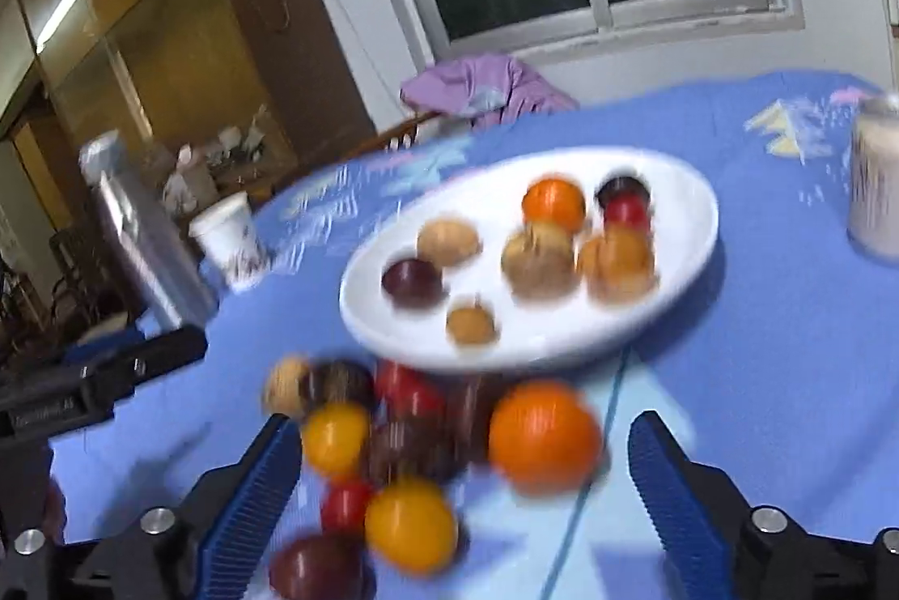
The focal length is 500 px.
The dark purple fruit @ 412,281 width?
38mm
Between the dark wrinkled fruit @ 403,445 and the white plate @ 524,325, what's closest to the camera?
The dark wrinkled fruit
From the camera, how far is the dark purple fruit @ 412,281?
317mm
